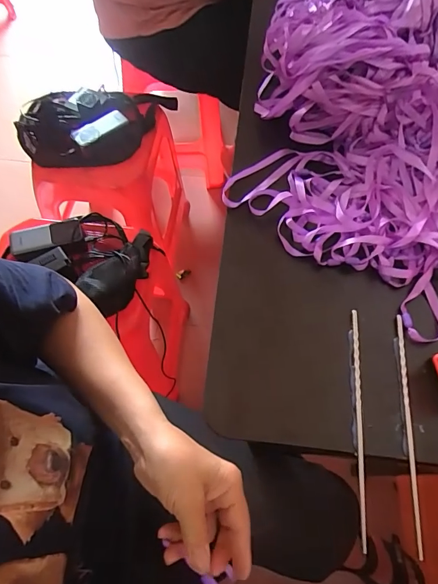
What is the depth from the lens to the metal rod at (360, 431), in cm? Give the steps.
Edges: (354, 310), (365, 554)
Real span across the line of sight ≈ 23.8 cm
Span in the image = sqrt((365 - 354)^2 + (554 - 310)^2) = 244 px
Focal length ≈ 390 px
Depth = focal length * real span / span in the image = 390 * 23.8 / 244 = 38.0 cm
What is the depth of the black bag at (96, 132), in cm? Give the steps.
Edges: (25, 110), (177, 109)
Real span across the line of sight ≈ 36.4 cm
Span in the image = sqrt((177 - 25)^2 + (110 - 109)^2) = 152 px
Depth = focal length * real span / span in the image = 390 * 36.4 / 152 = 93.4 cm
